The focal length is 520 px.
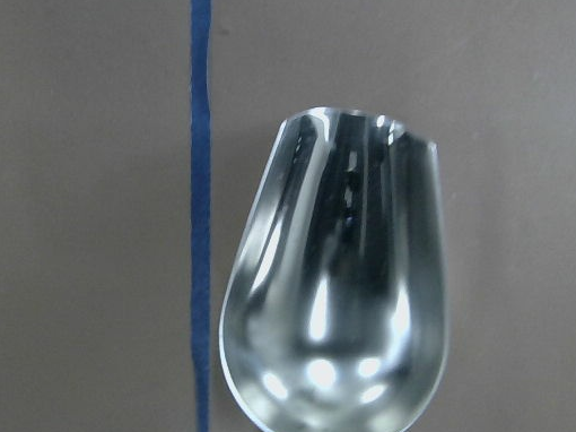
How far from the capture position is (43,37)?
23.9 cm

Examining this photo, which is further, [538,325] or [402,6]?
[538,325]

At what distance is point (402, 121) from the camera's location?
10.00 inches

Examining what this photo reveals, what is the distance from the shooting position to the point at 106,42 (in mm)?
242

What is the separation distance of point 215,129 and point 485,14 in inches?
5.51

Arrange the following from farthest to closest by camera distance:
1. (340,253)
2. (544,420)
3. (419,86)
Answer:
(544,420)
(419,86)
(340,253)

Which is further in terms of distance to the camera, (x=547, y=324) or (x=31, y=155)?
(x=547, y=324)

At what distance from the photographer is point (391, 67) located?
251mm

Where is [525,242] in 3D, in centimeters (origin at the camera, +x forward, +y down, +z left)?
(26.5, 1.3, -11.8)

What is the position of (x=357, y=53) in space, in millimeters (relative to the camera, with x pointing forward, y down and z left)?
(249, -77, -33)

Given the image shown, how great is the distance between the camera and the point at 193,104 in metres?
0.247

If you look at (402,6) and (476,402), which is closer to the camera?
(402,6)

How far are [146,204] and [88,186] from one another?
0.029 m

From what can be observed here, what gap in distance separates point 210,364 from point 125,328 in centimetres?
4.6

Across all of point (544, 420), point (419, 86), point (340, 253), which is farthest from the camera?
point (544, 420)

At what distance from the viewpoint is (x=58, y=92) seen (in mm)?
243

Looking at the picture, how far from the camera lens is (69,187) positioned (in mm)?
248

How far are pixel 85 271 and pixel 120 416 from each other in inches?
2.97

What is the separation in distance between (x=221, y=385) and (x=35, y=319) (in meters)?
0.098

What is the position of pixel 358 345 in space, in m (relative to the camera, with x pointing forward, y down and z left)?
(0.231, 0.057, -0.031)

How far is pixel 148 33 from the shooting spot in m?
0.242

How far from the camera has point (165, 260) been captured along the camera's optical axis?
0.254 meters

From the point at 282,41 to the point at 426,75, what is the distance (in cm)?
7.1
